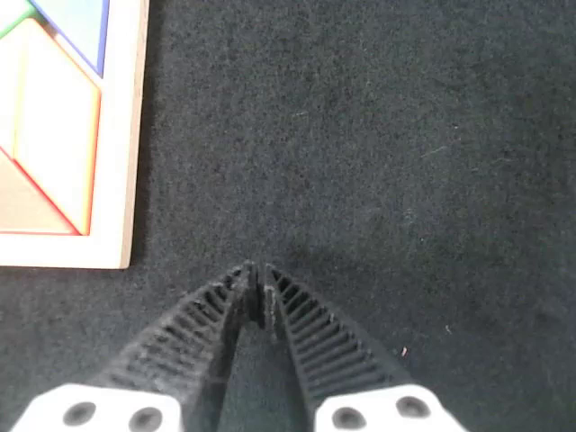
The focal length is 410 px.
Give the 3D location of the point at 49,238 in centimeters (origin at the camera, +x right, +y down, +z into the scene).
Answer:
(-7.4, 0.9, 13.0)

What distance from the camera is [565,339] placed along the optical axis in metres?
0.134

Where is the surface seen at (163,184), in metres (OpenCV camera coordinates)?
(-0.041, -0.009, 0.139)

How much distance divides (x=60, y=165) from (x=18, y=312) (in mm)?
51

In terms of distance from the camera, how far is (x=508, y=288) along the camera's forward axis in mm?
136

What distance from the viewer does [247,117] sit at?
5.54 inches

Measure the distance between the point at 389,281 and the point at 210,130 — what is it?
80 mm

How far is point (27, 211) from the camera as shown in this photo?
132mm

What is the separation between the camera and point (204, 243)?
138 mm

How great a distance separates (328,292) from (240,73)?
80 millimetres

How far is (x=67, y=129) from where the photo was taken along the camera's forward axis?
0.444 feet

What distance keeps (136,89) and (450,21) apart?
11.1cm

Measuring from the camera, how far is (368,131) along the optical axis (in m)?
0.142

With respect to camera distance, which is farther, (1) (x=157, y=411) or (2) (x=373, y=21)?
(2) (x=373, y=21)

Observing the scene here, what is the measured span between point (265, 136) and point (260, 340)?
6.9 cm

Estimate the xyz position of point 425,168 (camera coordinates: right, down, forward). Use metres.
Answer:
(0.049, -0.014, 0.141)

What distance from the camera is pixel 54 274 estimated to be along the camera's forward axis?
135 mm

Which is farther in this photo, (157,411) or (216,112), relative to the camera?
(216,112)

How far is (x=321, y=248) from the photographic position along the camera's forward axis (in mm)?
136

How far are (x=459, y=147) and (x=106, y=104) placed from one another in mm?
120
